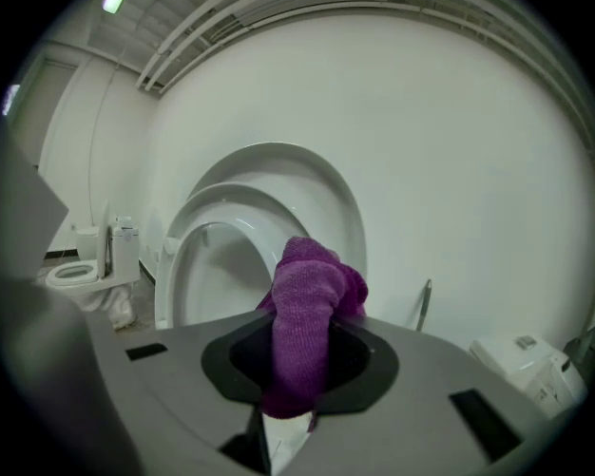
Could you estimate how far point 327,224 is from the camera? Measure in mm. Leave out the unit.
210
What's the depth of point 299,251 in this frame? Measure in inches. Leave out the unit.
3.9
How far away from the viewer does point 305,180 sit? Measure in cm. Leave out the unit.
21.5
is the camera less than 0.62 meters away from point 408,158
Yes
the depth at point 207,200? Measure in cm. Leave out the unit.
21.3
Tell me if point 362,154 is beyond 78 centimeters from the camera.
No
